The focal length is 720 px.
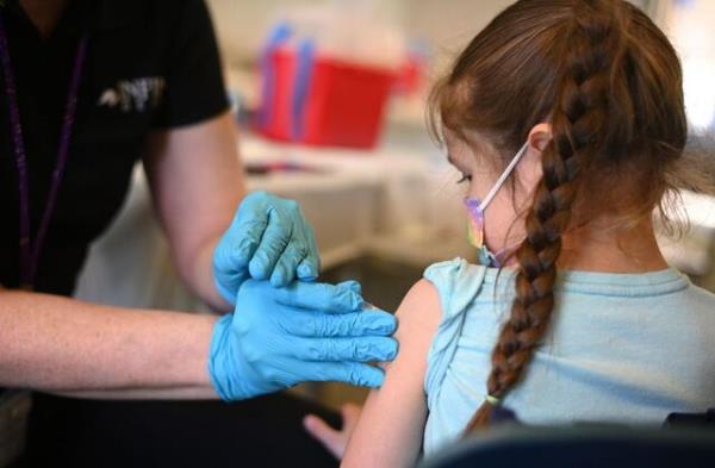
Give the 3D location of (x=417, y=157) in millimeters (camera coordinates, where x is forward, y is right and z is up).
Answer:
(2088, 175, 221)

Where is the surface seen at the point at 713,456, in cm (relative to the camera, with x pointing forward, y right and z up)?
(35, 17, -11)

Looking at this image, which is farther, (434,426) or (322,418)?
(322,418)

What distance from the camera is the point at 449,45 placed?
2.67 ft

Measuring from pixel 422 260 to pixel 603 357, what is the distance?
0.58 meters

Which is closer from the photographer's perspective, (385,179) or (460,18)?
(460,18)

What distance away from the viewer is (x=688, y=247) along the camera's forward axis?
909 mm

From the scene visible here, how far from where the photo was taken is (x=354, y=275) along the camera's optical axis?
1433mm

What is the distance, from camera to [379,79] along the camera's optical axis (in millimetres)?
2070

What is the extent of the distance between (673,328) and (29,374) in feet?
2.27

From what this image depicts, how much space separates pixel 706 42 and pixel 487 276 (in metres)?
1.25

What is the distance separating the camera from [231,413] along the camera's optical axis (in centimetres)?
106

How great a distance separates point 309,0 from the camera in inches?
109

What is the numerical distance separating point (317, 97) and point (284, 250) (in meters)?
1.25

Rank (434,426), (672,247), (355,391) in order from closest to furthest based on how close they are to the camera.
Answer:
1. (434,426)
2. (672,247)
3. (355,391)

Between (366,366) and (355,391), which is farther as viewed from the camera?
(355,391)

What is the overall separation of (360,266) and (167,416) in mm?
601

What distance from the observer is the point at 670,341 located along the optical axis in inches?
25.4

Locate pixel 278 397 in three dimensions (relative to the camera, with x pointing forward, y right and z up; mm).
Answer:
(1111, -122, -252)

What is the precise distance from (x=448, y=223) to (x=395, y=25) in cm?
176

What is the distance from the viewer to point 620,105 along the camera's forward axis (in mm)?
601

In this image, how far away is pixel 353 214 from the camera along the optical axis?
5.66ft

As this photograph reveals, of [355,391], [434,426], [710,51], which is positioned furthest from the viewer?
[710,51]
